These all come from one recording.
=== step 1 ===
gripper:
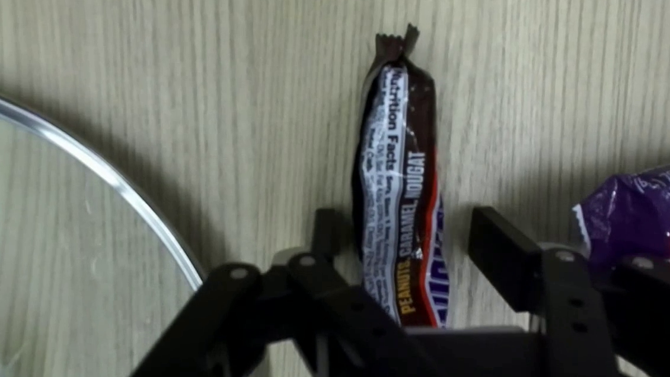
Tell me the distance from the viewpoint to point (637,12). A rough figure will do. Approximately 162 mm.
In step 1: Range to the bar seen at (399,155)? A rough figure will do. Approximately 139 mm.
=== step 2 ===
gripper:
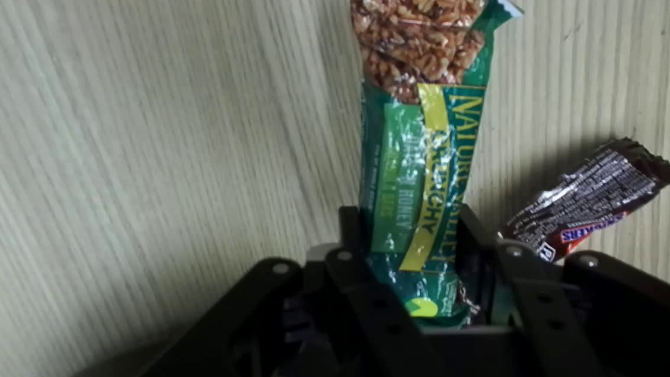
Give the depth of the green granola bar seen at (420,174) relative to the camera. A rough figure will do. Approximately 145 mm.
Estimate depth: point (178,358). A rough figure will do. Approximately 86 mm.
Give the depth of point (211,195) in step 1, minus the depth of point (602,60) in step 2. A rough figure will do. -33 mm.
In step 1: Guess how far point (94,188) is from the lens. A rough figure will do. Approximately 166 mm.
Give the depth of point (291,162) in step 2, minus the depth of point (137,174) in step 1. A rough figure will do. 40 mm.
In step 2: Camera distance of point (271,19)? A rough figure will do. Approximately 183 mm.
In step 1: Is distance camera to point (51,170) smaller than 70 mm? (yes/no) No.
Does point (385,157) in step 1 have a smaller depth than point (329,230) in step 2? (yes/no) Yes.
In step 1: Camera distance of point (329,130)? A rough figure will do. Approximately 165 mm.
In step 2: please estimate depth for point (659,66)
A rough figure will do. Approximately 204 mm.
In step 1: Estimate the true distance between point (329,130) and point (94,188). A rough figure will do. Approximately 94 mm.
